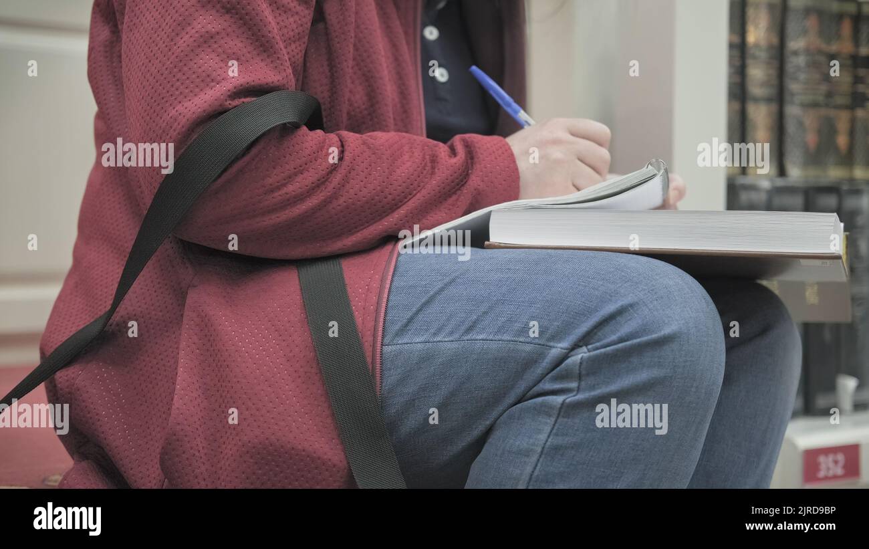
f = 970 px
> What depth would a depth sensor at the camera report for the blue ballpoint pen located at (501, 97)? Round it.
Approximately 98 cm.
